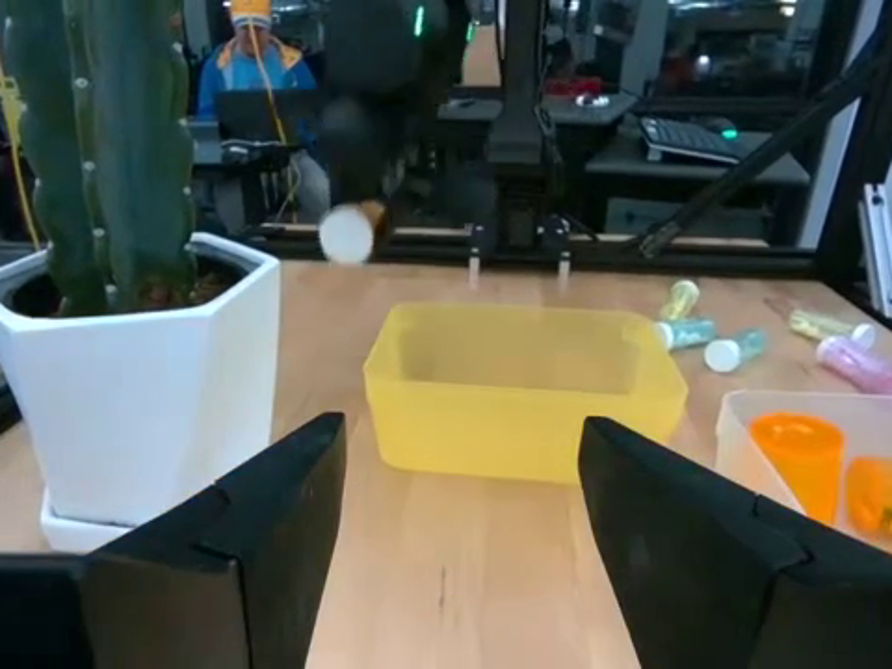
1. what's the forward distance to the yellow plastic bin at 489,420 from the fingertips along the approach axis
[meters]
Roughly 0.218 meters.
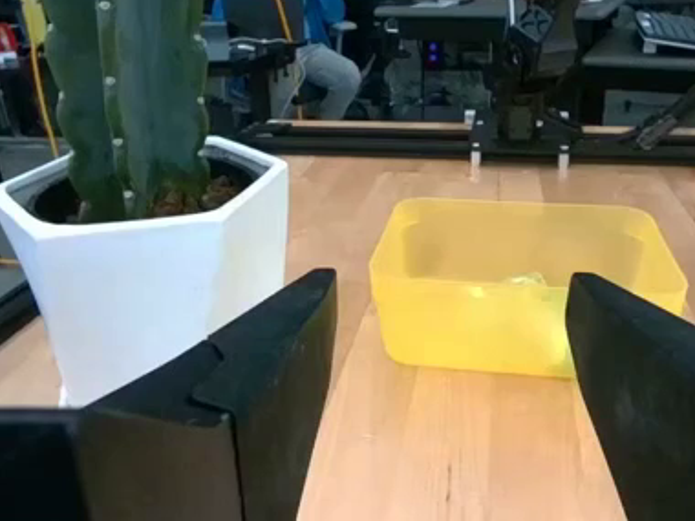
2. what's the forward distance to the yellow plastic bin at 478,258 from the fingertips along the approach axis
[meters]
Roughly 0.333 meters.
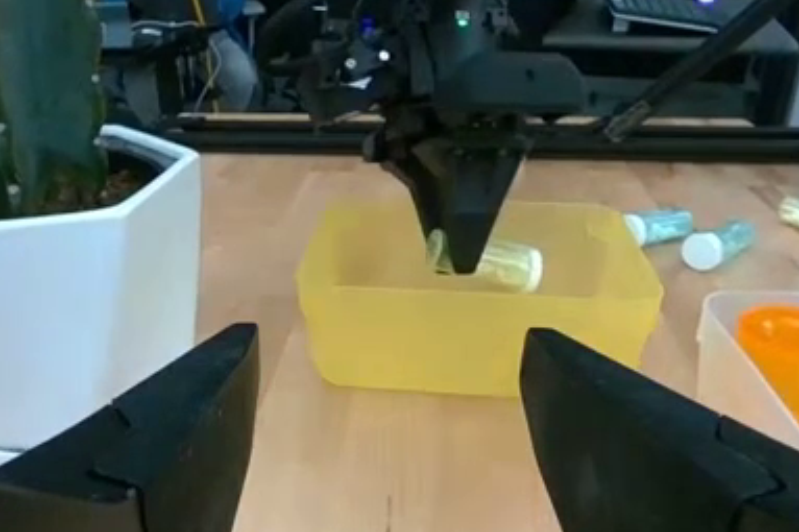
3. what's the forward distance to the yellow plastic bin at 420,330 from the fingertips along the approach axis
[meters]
Roughly 0.220 meters.
